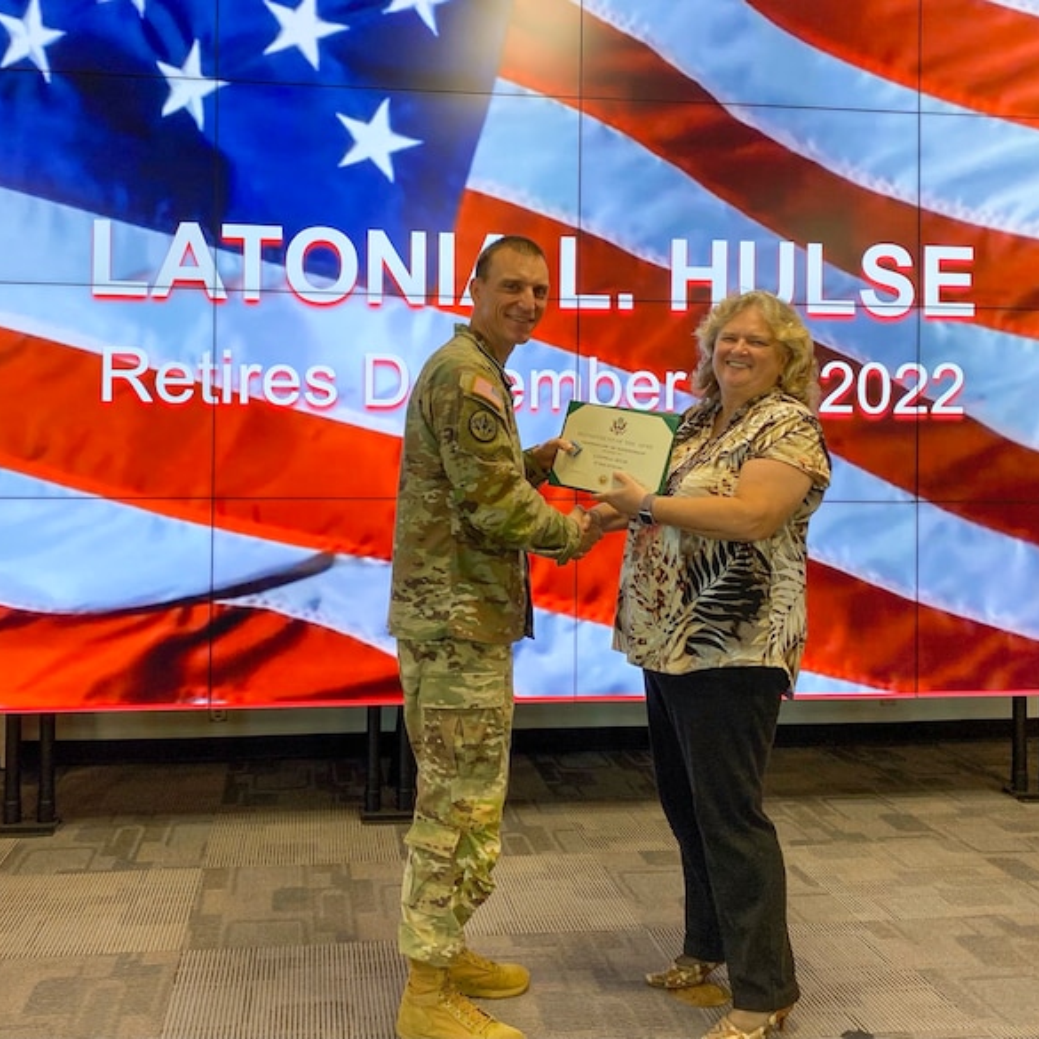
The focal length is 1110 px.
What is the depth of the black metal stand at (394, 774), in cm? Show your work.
Opposite edges: (397, 707), (391, 822)
Real size: about 36.1 cm
Size in pixels = sqrt((397 - 391)^2 + (822 - 707)^2) = 115 px
Depth = focal length * real size / size in pixels = 1110 * 36.1 / 115 = 348.4 cm
